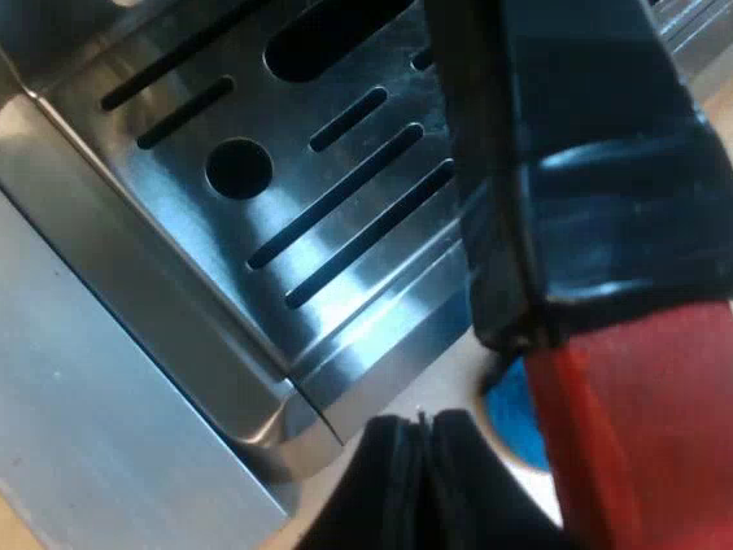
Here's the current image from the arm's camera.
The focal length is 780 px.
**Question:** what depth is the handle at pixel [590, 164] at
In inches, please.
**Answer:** 3.3 in from the camera.

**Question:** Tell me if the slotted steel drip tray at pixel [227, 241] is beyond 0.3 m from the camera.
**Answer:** No.

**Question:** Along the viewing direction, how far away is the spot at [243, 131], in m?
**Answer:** About 0.232 m.

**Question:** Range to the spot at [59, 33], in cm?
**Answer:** 22.9 cm from the camera.

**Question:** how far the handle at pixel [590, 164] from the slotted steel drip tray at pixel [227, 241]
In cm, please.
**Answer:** Looks like 15.2 cm.

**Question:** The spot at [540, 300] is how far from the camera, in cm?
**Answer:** The camera is 7.9 cm from the spot at [540, 300].

